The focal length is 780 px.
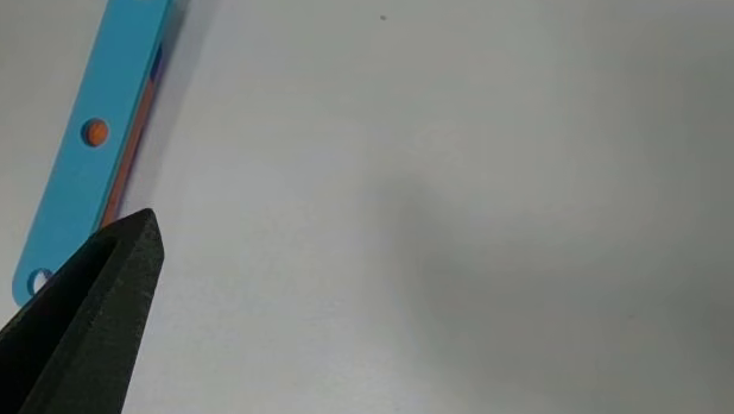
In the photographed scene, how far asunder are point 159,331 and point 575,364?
0.129m

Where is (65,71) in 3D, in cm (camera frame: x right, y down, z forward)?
(-10.1, -4.5, 26.7)

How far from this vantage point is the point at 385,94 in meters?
0.246

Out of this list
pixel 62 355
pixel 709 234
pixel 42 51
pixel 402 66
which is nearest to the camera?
pixel 62 355

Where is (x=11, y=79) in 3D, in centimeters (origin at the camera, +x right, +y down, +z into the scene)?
(-12.0, -4.3, 27.0)

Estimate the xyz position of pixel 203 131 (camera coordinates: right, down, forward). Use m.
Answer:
(-0.052, -0.024, 0.254)

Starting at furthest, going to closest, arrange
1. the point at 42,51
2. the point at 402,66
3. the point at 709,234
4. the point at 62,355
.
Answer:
1. the point at 42,51
2. the point at 402,66
3. the point at 709,234
4. the point at 62,355

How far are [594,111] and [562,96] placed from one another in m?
0.011

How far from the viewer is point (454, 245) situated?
0.234m

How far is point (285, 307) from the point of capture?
0.239 m

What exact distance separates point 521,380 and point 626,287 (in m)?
0.041

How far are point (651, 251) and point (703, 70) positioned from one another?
57 millimetres

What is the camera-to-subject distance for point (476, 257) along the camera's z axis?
0.232m

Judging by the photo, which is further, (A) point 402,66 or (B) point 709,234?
(A) point 402,66

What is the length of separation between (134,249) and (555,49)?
16.5 cm

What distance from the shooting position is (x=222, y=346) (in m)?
0.241

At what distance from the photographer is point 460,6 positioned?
0.247 meters

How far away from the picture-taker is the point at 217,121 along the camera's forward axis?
0.833 feet

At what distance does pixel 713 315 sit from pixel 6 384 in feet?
0.629

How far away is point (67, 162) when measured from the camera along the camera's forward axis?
0.248 m

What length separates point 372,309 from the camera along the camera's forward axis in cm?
23.4

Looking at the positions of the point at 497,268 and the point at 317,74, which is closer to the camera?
the point at 497,268
